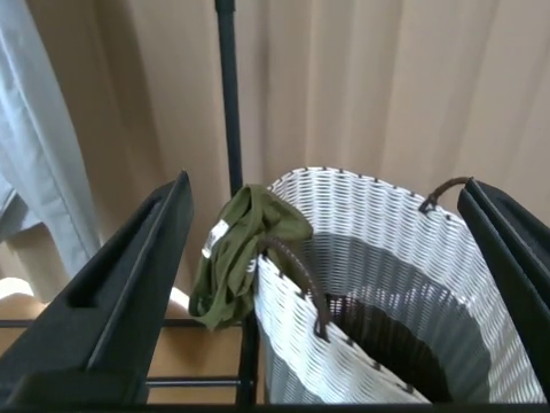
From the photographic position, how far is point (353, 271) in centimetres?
79.2

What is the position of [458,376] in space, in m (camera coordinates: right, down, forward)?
(0.299, 0.277, 0.588)

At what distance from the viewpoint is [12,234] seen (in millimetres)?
896

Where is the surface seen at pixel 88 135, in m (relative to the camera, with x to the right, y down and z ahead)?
(-0.370, -0.141, 0.776)

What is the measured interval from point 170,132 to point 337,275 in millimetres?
463

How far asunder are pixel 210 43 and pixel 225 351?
0.667 meters

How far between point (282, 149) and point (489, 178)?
458mm

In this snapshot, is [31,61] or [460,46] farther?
[460,46]

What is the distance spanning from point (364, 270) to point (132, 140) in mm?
550

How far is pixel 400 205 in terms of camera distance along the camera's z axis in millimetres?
689

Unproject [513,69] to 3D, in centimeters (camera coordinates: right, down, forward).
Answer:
(45.2, -25.9, 67.8)

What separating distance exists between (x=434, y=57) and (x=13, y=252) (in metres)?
1.036

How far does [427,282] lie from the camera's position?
0.666 m

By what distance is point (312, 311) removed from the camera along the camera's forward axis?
41.3cm

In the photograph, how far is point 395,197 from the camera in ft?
2.288

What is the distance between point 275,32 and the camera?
695 millimetres

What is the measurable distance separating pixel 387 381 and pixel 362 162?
520 mm

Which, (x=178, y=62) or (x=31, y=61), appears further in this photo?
(x=178, y=62)

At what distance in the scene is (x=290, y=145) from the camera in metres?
0.782

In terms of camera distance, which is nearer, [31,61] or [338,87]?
[31,61]

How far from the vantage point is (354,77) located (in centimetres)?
71.4
